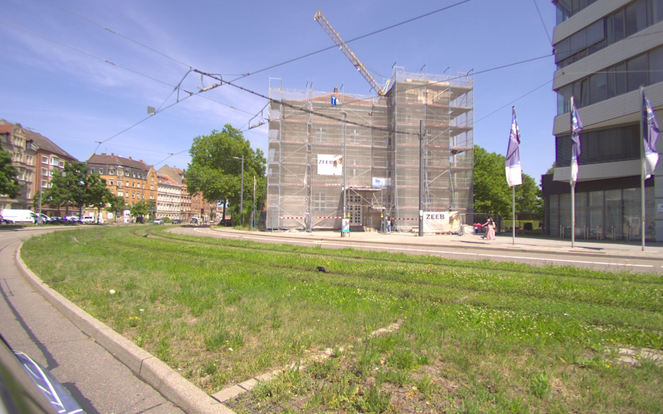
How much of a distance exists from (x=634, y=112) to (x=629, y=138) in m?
3.02

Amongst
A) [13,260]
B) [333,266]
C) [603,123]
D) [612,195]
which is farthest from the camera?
[612,195]

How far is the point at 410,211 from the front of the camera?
118ft

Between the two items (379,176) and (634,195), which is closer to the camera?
(634,195)

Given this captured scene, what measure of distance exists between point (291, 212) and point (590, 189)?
2568 cm

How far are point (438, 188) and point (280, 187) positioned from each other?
53.2ft

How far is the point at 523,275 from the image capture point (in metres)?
9.20

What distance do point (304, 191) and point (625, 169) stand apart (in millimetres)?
25696

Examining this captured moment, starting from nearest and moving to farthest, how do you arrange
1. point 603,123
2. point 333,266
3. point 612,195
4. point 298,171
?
1. point 333,266
2. point 603,123
3. point 612,195
4. point 298,171

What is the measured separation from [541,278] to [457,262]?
11.4 ft

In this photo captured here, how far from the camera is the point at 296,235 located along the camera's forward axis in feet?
100

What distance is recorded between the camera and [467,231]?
110 ft

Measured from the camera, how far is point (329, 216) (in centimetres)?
3564

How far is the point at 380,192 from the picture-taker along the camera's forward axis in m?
32.3

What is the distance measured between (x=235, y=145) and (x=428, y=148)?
113ft

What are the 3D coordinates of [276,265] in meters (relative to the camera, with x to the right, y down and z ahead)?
(-1.65, 1.70, 10.47)

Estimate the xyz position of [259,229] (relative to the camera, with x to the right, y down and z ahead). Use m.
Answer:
(-7.53, 2.24, 36.52)

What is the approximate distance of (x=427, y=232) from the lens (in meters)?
30.3

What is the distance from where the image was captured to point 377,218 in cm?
3664

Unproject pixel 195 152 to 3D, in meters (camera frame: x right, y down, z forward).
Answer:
(-22.23, -8.64, 57.24)

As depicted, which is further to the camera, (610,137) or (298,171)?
(298,171)

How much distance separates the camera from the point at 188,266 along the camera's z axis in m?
10.3

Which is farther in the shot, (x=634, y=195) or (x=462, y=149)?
(x=462, y=149)
